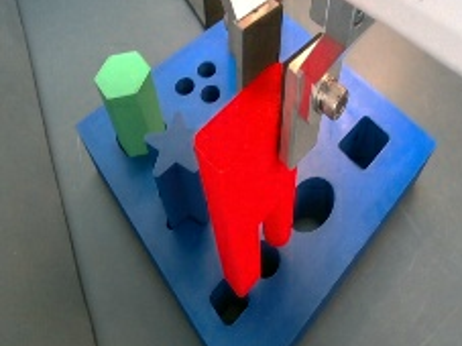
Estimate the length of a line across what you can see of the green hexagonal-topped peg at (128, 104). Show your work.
Real size ≈ 3.5 cm
Edges: (109, 112), (154, 94)
Apparent size = √((154 - 109)² + (112 - 94)²) = 48 px
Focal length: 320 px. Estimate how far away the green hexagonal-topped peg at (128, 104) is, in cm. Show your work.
Distance from the camera = focal length · real size / apparent size = 320 · 3.5 / 48 = 23.3 cm
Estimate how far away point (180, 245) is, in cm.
23.6
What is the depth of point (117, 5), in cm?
44.3
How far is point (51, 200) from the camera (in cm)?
29.2
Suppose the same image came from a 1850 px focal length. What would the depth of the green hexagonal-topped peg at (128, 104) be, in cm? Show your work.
Distance from the camera = focal length · real size / apparent size = 1850 · 3.5 / 48 = 134.9 cm
